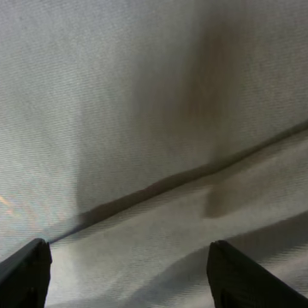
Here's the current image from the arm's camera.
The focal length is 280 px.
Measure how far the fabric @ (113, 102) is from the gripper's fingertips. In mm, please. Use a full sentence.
From the end effector fingertips to the fabric @ (113, 102) it is 55 mm.

